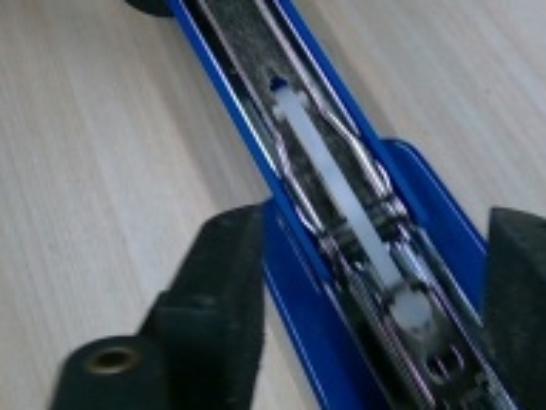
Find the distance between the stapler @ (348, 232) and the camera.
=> 0.129 meters
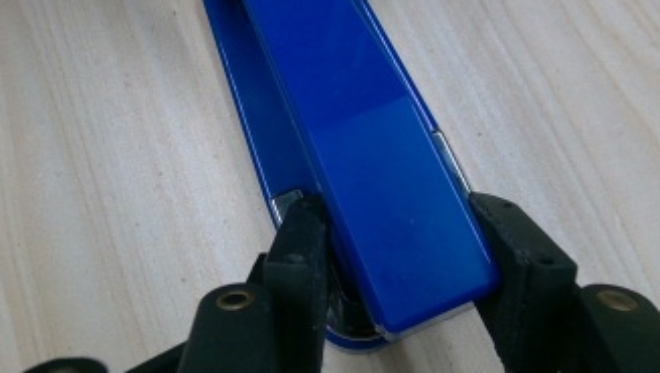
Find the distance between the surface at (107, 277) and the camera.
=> 0.139 meters
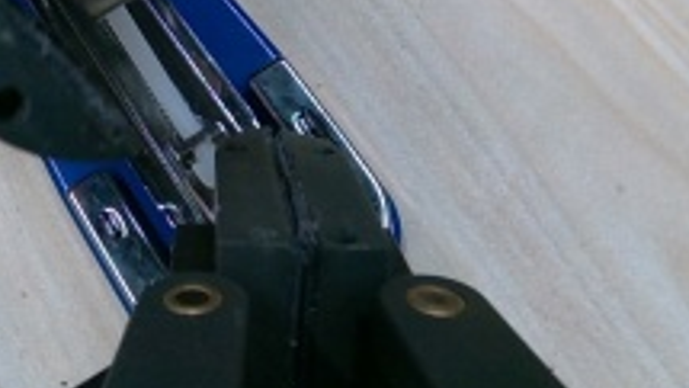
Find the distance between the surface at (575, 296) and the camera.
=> 0.155 meters
